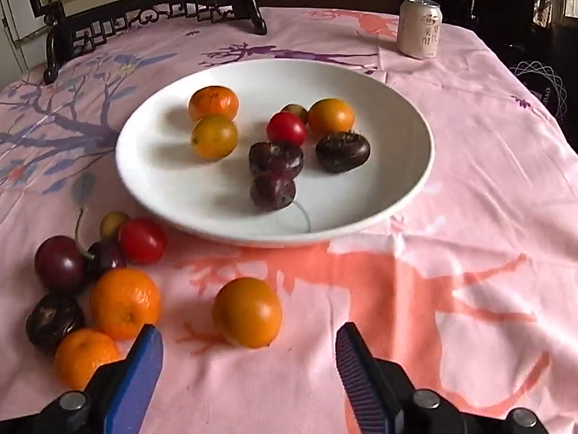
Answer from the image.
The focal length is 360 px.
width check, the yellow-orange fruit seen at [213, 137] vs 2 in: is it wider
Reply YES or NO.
NO
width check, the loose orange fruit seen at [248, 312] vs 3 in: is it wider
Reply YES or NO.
NO
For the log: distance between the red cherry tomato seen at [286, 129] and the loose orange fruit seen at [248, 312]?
15.8 cm
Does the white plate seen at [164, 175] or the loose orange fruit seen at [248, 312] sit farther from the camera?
the white plate
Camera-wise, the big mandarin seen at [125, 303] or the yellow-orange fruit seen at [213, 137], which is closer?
the big mandarin
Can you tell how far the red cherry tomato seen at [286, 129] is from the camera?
26.8 cm
